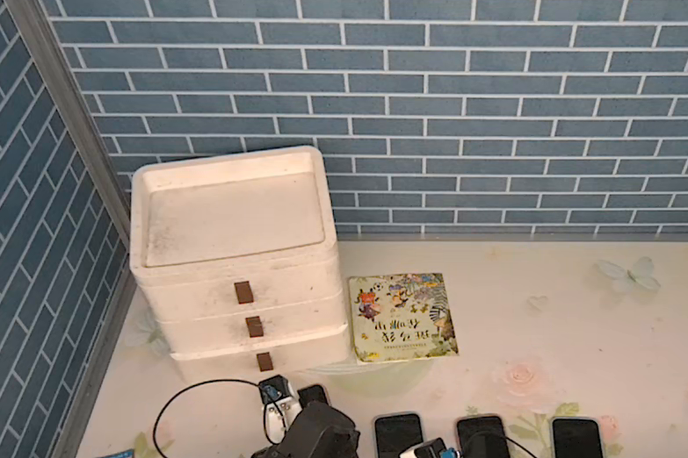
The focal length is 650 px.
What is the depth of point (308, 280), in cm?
89.1
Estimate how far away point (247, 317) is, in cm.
93.1
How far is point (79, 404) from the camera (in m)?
1.061
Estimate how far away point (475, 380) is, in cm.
103.6
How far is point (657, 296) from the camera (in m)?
1.157
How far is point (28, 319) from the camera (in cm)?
93.6
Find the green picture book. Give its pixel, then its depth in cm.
(402, 316), 111.4 cm
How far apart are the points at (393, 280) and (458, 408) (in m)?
0.275
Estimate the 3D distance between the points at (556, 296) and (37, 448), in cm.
86.3
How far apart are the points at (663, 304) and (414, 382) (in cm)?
47.5
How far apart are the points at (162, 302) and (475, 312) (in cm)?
50.8
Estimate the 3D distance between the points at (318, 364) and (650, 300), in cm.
59.7
